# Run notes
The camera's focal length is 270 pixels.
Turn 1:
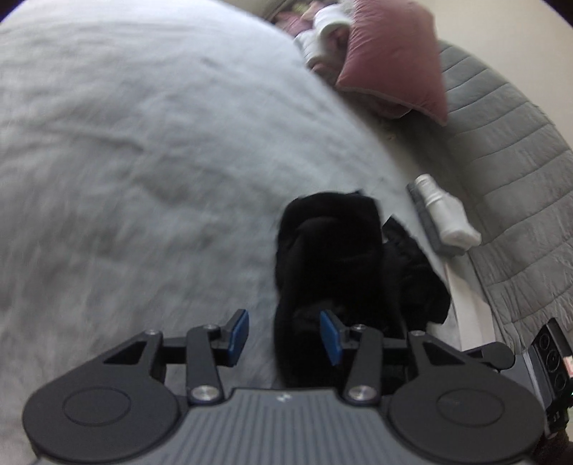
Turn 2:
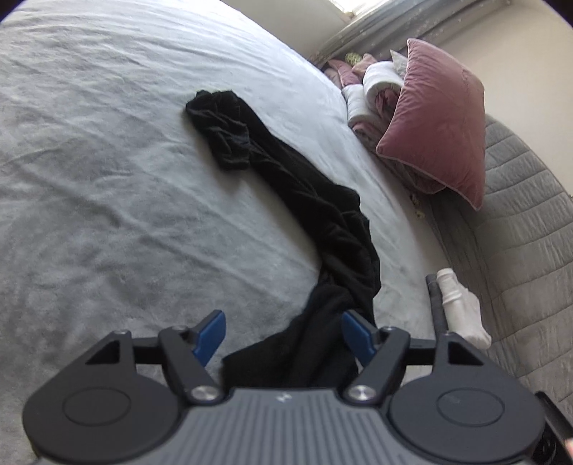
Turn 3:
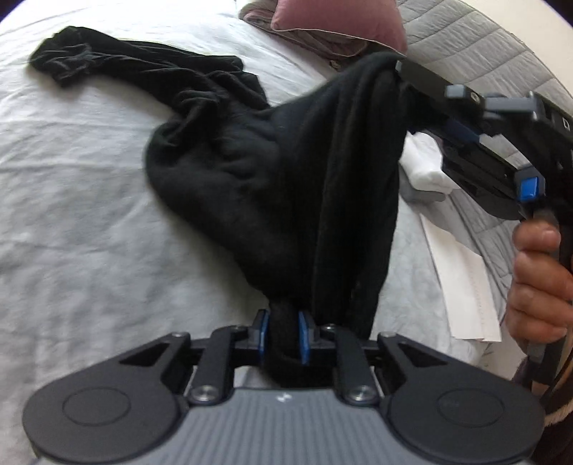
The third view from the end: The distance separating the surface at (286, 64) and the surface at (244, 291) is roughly 74.4 cm.
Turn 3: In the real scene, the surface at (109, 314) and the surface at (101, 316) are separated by 0.5 cm, point to point.
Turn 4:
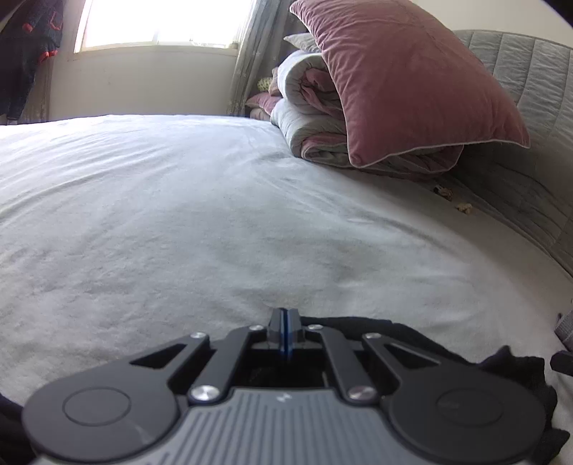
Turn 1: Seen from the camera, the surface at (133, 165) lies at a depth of 18.3 cm.
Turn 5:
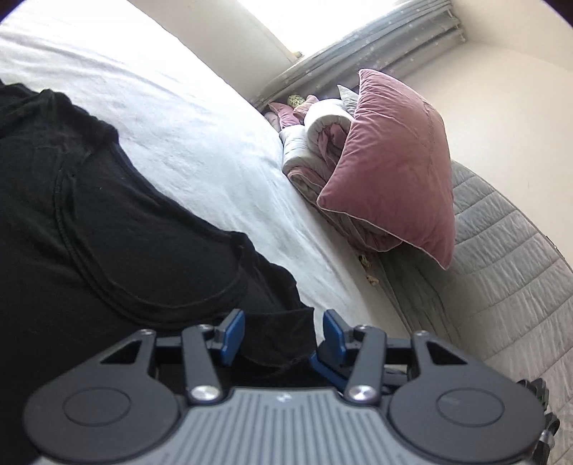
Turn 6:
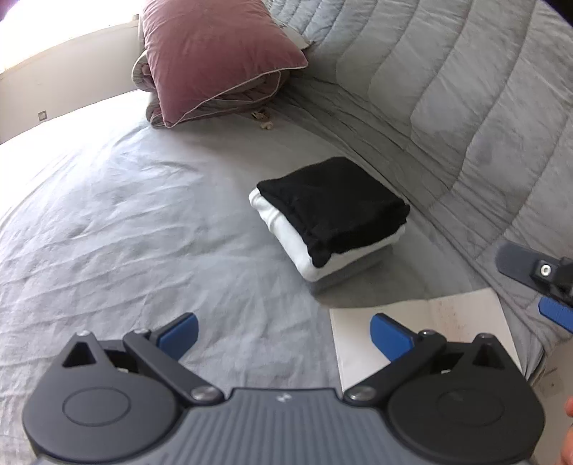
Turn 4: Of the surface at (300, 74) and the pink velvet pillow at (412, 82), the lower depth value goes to the pink velvet pillow at (412, 82).
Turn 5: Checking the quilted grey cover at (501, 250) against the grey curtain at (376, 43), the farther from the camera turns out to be the grey curtain.
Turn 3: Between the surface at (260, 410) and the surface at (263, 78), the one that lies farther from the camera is the surface at (263, 78).
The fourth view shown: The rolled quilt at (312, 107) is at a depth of 55.8 cm.
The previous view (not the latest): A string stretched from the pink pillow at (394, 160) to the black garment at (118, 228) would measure 62.2 cm.
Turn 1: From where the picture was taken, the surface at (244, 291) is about 19.4 cm away.
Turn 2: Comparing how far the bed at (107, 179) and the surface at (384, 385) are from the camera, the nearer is the surface at (384, 385).
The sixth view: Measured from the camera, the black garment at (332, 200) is 35.1 cm away.
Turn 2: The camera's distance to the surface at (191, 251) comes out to 20.2 cm.
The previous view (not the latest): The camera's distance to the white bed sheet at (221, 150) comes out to 41.7 cm.
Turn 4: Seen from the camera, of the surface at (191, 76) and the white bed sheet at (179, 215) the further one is the surface at (191, 76).
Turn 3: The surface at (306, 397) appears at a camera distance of 6.1 cm.
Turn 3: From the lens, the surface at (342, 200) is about 12.5 cm away.
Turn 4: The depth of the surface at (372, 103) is 39.1 cm.
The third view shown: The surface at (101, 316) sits 12.2 cm from the camera.
